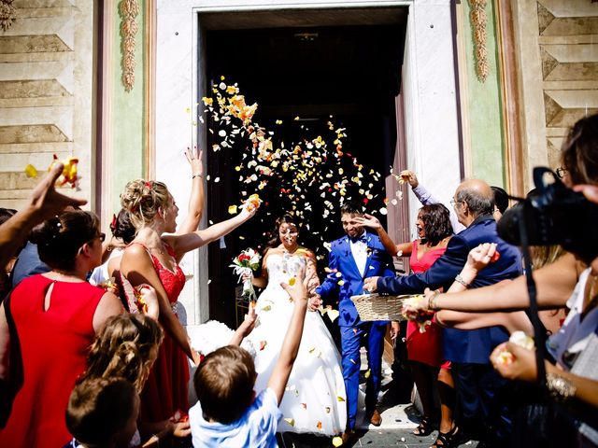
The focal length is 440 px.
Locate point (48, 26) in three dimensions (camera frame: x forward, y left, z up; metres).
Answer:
(5.38, 3.08, 2.42)

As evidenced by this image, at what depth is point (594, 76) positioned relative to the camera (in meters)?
5.09

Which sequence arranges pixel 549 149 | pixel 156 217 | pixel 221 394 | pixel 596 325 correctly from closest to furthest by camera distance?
1. pixel 596 325
2. pixel 221 394
3. pixel 156 217
4. pixel 549 149

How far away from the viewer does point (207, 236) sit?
340 centimetres

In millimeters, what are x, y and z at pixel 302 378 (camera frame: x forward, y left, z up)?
(3814, -28, -1346)

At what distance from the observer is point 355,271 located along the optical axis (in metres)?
4.60

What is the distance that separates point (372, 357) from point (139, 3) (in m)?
5.03

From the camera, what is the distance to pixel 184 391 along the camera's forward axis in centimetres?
306

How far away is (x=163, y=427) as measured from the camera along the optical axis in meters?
2.51

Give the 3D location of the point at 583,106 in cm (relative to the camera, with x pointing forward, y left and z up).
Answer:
(510, -331, 136)

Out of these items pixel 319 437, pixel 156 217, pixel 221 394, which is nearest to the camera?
pixel 221 394

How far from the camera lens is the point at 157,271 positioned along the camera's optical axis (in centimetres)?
286

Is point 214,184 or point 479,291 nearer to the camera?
point 479,291

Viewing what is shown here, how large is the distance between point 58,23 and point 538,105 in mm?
5844

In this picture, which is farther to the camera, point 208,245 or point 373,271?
point 208,245

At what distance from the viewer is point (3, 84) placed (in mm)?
5324

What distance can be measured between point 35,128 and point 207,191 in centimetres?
218

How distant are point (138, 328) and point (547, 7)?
5676 millimetres

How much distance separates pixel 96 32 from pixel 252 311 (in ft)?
15.2

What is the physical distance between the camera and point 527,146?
5055 mm

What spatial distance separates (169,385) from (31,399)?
97 cm

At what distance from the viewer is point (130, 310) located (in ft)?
8.17
